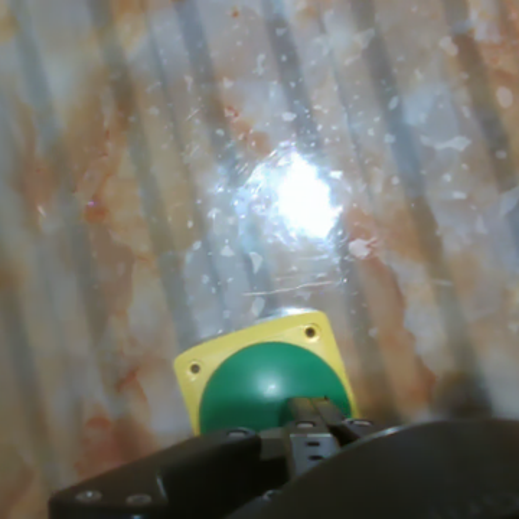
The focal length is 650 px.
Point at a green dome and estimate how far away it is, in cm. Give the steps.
Location: (273, 372)
Endpoints: (202, 397), (334, 373)
Apparent size = √((334 - 202)² + (397 - 373)²) = 134 px
True size ≈ 5.4 cm
Depth = focal length × true size / apparent size = 650 × 5.4 / 134 = 26.2 cm
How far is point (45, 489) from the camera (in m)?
0.352
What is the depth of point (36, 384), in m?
0.356
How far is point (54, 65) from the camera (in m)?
0.364
